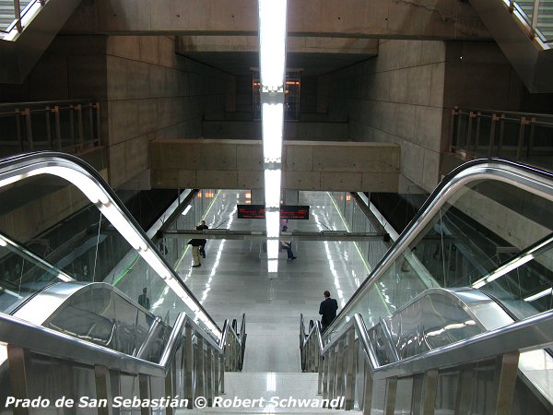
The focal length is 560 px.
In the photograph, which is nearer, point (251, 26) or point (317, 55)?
point (251, 26)

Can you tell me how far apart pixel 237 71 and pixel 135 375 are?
81.2 ft

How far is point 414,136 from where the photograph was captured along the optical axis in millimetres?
11609

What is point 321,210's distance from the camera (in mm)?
24672

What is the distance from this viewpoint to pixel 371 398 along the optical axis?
3938mm

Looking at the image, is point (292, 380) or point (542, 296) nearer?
point (542, 296)

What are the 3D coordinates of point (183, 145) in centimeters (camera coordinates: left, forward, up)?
(215, 1303, 144)

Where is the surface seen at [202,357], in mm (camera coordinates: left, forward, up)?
(725, 5496, -1463)

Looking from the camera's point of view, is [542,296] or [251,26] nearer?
[542,296]

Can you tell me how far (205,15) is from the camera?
386 inches

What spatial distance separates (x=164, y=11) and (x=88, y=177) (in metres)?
7.11

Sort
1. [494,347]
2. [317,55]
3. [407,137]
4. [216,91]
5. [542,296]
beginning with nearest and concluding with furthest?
[494,347]
[542,296]
[407,137]
[317,55]
[216,91]

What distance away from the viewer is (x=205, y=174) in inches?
518

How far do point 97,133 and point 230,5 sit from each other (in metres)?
3.19

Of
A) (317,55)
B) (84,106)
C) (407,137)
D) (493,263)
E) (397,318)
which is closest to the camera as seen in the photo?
(493,263)

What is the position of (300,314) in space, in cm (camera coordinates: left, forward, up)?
(-54, 1247, -236)

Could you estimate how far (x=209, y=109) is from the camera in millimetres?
21844

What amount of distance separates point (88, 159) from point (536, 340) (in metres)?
8.22

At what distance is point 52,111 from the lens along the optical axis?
24.6ft

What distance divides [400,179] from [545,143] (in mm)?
6298

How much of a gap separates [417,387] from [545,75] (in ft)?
20.5

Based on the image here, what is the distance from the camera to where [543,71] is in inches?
305

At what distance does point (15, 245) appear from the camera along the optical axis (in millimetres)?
2670
